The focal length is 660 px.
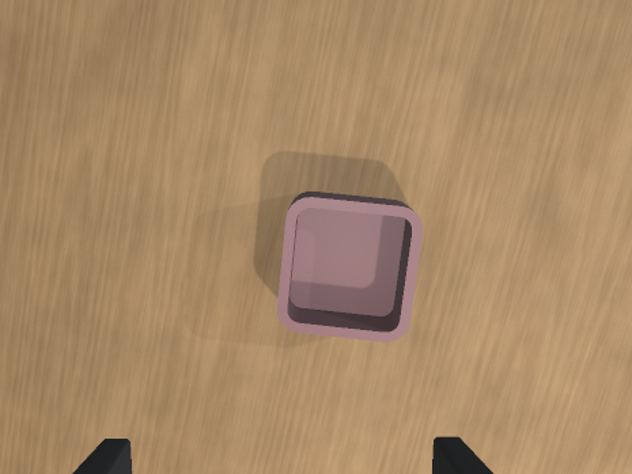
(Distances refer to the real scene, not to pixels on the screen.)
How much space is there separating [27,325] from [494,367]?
1.162 feet

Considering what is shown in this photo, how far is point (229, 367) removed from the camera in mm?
495

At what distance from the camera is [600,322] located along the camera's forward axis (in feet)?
1.596

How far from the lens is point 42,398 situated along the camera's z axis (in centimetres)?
50.1

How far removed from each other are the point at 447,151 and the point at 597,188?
0.107 m

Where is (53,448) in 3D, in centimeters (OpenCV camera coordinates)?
(-20.9, 16.9, 50.8)

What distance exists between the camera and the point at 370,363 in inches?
19.43

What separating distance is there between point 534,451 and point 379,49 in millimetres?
320

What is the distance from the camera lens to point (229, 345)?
1.616 ft

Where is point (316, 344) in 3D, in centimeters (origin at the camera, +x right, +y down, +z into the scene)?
(0.0, 8.1, 49.2)

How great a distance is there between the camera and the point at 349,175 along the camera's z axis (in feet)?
1.546

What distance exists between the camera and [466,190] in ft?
1.549

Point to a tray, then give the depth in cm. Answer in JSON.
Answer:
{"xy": [348, 266], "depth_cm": 47.9}

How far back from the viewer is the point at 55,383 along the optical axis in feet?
1.638
